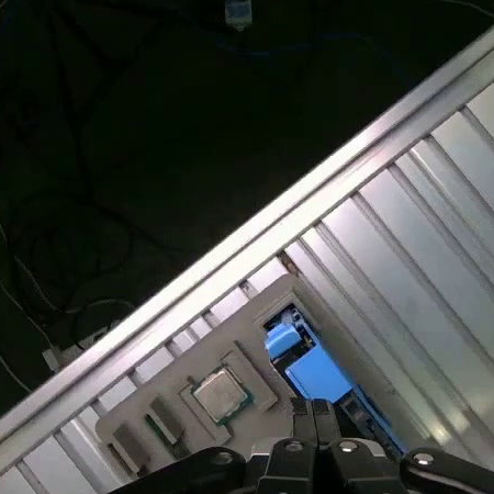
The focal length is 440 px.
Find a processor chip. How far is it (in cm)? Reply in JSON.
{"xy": [222, 396], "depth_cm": 34.0}
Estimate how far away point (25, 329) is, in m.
1.204
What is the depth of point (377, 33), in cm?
122.1
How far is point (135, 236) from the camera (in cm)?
120.2
